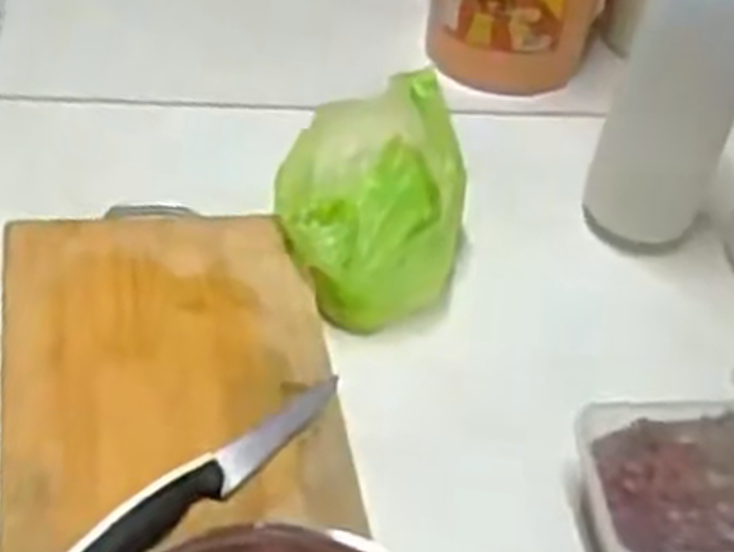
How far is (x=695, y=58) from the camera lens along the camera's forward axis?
841 millimetres

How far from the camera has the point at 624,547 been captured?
71.2cm

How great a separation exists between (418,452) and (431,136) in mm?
222

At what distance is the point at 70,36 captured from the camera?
3.430 ft

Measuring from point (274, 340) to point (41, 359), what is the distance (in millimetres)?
155

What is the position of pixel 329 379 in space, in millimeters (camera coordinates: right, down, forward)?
(-25, 67, 801)

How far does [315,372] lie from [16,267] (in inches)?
8.58

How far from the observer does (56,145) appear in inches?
37.35

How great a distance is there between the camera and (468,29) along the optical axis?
102.6 centimetres

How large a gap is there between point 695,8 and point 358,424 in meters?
0.36

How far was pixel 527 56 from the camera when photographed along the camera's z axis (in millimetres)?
1078

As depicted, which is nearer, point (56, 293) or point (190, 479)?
point (190, 479)

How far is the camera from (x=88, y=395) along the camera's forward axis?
0.76m

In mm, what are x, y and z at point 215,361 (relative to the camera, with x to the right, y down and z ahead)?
(-100, 56, 799)

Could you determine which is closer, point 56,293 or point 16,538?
point 16,538

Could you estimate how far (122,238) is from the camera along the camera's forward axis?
2.825ft

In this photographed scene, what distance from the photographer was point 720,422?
0.78m

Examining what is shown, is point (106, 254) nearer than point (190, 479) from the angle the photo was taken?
No

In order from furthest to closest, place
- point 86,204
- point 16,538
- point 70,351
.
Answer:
point 86,204 > point 70,351 > point 16,538

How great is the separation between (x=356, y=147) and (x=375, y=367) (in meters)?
0.18

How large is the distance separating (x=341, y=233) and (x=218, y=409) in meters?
0.16

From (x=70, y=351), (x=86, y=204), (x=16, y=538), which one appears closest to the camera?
(x=16, y=538)

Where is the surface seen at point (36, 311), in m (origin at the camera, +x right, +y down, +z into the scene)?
(-0.219, 0.024, 0.794)
